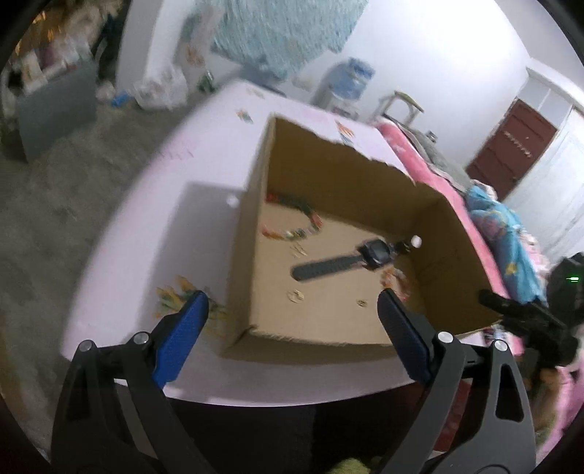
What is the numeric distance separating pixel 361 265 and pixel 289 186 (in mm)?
135

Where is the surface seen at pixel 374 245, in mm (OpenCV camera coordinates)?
(109, 19, 288)

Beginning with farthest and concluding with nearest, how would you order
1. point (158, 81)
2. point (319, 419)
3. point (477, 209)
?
point (158, 81), point (477, 209), point (319, 419)

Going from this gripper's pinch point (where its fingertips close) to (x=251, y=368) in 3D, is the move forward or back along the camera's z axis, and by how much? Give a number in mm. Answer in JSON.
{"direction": "forward", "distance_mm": 31}

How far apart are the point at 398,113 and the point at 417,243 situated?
216.9 cm

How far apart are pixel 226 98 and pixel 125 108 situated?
1210mm

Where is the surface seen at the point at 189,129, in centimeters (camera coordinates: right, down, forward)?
(-17.9, -17.7, 32.7)

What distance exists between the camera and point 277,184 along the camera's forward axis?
0.888ft

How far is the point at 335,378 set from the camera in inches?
7.15

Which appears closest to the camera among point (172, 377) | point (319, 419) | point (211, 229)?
point (172, 377)

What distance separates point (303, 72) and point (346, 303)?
79.24 inches

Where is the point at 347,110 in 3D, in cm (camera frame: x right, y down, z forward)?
(46.5, -105.7, 170.2)

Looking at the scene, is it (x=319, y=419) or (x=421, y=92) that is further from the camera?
(x=421, y=92)

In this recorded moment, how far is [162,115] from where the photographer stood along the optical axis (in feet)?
3.599

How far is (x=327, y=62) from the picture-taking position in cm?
152.5

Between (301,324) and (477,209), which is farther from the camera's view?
(477,209)

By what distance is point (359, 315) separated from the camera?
231 millimetres

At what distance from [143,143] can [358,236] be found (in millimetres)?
1134

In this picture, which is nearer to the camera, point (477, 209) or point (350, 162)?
point (350, 162)

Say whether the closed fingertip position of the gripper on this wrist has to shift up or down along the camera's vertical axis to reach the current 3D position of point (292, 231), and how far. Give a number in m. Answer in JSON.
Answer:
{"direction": "up", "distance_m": 0.035}

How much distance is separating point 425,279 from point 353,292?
13.5 cm

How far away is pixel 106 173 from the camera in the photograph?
698mm

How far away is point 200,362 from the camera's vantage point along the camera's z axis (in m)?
0.148

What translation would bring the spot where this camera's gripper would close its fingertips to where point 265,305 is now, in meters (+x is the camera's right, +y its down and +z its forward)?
(-0.026, 0.033, 0.069)

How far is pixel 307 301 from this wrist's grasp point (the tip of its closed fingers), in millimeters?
97

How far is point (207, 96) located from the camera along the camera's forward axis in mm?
1479

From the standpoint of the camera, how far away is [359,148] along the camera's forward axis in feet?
1.855
